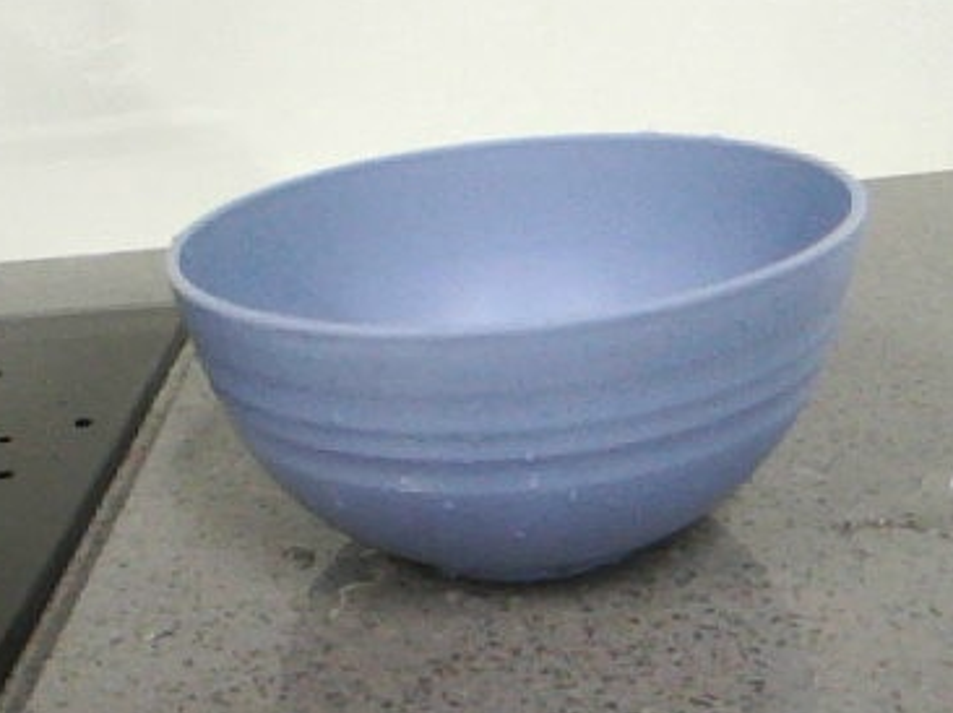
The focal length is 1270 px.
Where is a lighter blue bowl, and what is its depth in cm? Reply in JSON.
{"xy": [511, 357], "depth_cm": 21.9}
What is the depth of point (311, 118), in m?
0.555
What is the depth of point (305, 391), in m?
0.238
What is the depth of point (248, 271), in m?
0.309
